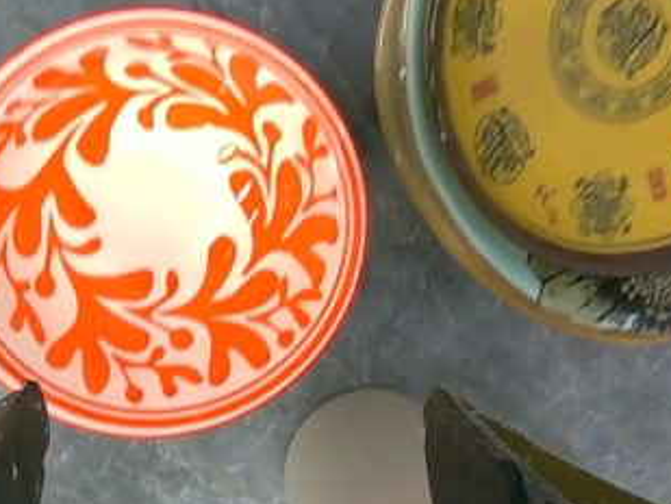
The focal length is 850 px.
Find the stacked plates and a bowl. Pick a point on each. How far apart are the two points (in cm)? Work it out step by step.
Stacked plates: at (641, 29), depth ≈ 26.3 cm
Bowl: at (146, 222), depth ≈ 26.6 cm
Difference in the image plane ≈ 16.6 cm
Depth difference = 26.6 − 26.3 = 0.3 cm
Total distance = √(difference in the image plane² + depth difference²) = √(16.6² + 0.3²) = 16.6 cm
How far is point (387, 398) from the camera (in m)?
0.303
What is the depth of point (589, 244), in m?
0.274
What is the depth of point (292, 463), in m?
0.303
